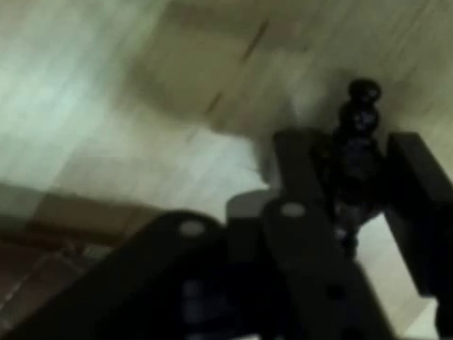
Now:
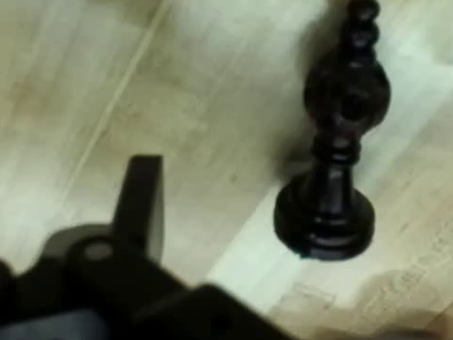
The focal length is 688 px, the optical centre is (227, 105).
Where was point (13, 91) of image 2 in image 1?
out of view
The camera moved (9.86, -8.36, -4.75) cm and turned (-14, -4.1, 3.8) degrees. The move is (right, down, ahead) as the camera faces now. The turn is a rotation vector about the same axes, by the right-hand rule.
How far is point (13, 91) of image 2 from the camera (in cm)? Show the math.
Same point in image 1: out of view, so can't triangulate
Depth: about 18.2 cm
